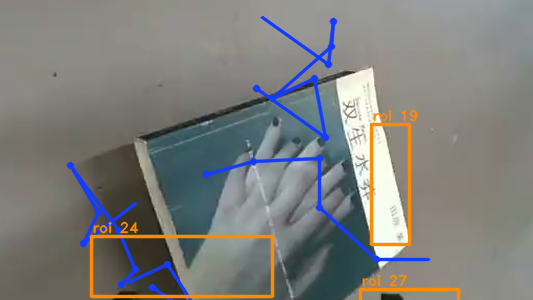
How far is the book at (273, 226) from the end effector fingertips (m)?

0.112

